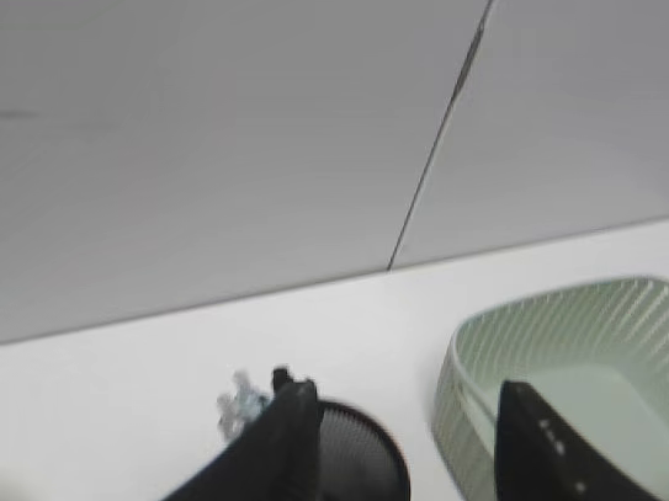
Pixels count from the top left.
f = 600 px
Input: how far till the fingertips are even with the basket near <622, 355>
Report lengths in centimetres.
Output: 31.8 cm
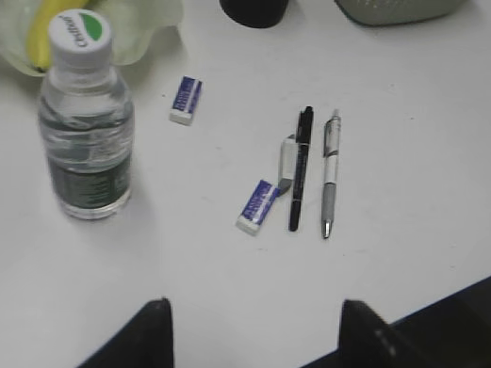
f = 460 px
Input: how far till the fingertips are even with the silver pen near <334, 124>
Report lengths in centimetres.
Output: 37.1 cm
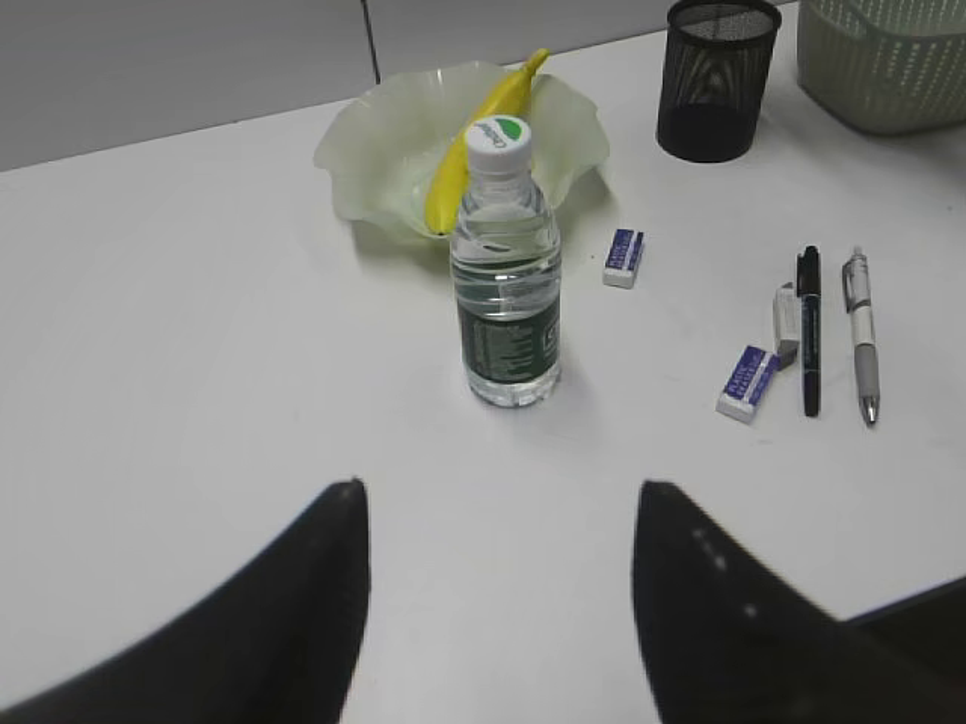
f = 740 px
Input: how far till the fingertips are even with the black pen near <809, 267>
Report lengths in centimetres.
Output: 37.4 cm
